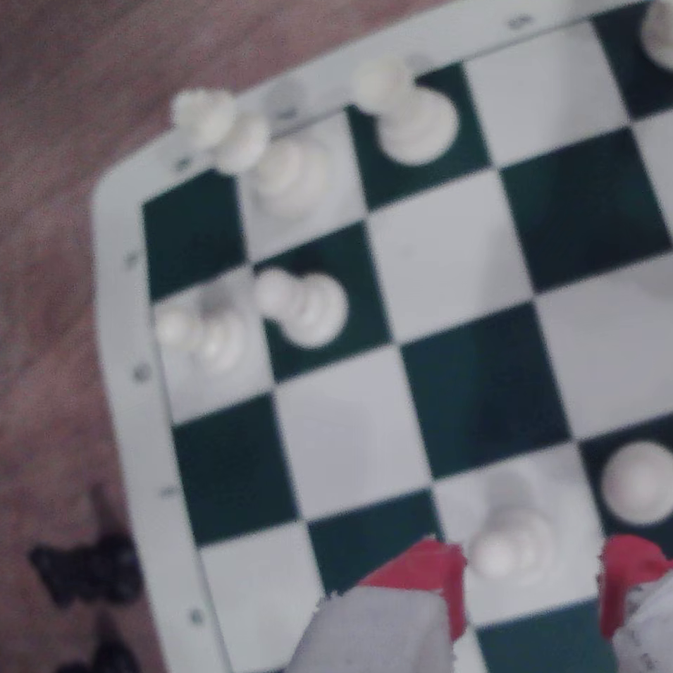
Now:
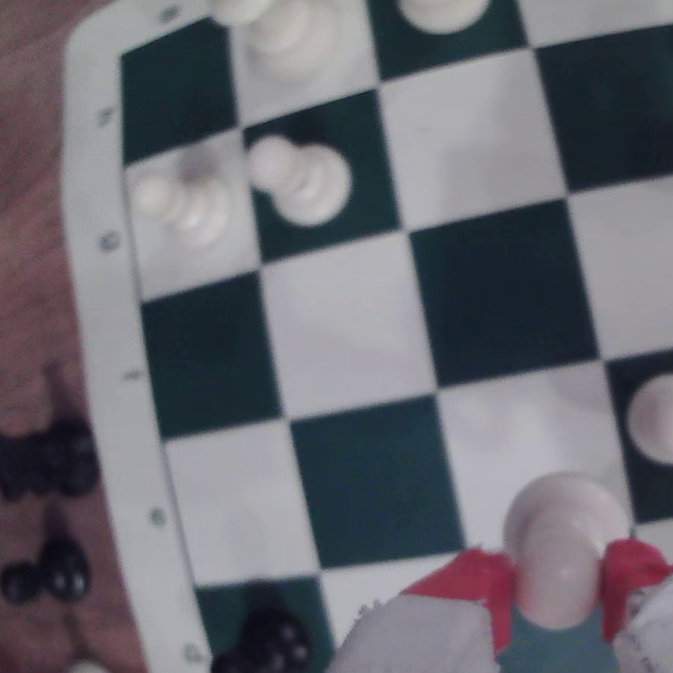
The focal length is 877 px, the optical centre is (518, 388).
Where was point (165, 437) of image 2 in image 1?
[200, 544]
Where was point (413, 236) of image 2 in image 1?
[403, 348]
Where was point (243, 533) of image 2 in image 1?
[275, 624]
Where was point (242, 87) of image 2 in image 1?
[249, 228]
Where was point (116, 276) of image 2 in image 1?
[149, 404]
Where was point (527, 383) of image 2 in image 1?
[513, 469]
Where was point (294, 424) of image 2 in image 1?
[311, 525]
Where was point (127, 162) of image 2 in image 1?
[153, 301]
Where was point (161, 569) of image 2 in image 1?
[202, 664]
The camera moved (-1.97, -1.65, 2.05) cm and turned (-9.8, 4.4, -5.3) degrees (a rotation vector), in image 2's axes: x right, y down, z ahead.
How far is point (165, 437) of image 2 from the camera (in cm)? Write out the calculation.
Match in image 1: (200, 544)
Lens distortion: too large to triangulate
Depth by eye ≈ 20.5 cm
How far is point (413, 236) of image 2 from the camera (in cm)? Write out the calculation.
Match in image 1: (403, 348)
Lens distortion: small
Without the rotation = (403, 348) rotated by (9.8, -4.4, 5.3) degrees = (341, 179)
Shift in x = 341 − 413 = -72 px
Pixels from centre = 341 − 518 = -177 px
Depth = (focal length × move right − pixels from centre × move ahead) / shift = (877 × (-1.97) − (-177) × 2.05) / (-72) = (-1727.69 − (-362.85)) / (-72) = -1364.84 / (-72) = 19.0 cm
